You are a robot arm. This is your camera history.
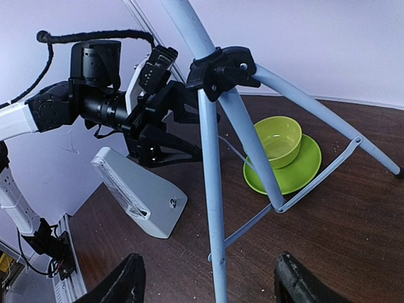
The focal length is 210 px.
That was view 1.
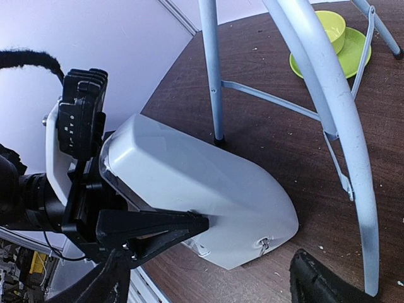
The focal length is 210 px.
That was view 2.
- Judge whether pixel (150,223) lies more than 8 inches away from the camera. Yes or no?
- No.
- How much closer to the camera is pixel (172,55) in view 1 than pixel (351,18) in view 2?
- 4.2 inches.
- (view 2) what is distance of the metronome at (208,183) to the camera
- 5.7 inches.
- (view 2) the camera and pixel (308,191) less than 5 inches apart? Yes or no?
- No.
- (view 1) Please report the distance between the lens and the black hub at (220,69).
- 5.9 inches.
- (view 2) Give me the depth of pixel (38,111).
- 19.9 inches.
